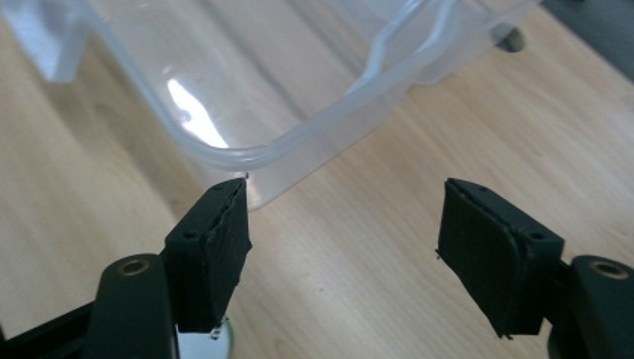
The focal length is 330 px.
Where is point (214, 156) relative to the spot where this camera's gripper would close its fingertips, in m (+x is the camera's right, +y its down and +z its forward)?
(-0.053, -0.017, 0.030)

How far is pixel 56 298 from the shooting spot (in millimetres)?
194

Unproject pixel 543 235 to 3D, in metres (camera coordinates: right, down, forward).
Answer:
(0.048, 0.012, 0.068)

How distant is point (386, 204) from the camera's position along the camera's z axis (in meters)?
0.258

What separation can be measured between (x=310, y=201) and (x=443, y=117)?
15.4cm

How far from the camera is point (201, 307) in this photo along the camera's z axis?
0.234 feet

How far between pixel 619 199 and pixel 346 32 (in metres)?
0.304

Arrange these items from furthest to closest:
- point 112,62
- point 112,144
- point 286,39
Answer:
point 286,39, point 112,62, point 112,144

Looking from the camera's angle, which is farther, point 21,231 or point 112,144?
point 112,144

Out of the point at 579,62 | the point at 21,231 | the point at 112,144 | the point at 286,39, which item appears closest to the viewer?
the point at 21,231

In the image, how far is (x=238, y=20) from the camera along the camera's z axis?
0.299 metres

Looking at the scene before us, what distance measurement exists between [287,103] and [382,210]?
0.385 feet

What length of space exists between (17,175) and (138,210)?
3.20 inches

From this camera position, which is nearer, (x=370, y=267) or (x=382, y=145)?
(x=370, y=267)

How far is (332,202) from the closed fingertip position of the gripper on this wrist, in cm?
13.8

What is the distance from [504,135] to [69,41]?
1.124 ft

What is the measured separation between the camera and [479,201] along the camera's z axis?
83mm

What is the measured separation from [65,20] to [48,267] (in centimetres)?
14.5

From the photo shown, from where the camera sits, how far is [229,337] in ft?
0.664

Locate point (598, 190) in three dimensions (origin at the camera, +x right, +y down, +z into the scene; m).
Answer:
(0.265, 0.011, 0.303)

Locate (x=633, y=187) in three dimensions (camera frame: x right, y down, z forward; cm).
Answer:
(30.6, 0.8, 31.2)

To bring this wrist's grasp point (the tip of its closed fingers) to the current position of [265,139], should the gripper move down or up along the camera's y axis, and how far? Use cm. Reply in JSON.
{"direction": "up", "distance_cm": 3.8}

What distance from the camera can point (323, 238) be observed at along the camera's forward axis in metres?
0.238

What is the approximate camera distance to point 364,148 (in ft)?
0.896

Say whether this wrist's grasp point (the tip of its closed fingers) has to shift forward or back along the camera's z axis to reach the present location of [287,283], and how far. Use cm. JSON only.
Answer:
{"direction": "forward", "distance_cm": 10.9}

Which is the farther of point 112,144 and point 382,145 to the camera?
point 382,145

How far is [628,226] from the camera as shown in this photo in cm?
29.3
